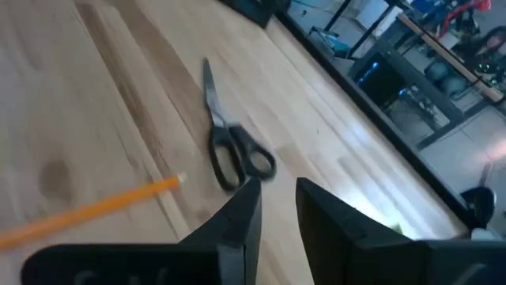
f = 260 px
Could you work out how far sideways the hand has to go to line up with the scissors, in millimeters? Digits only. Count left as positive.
+40
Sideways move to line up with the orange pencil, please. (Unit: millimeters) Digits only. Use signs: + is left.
+135
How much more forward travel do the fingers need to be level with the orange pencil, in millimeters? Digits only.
30
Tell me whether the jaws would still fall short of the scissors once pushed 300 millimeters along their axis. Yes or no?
No
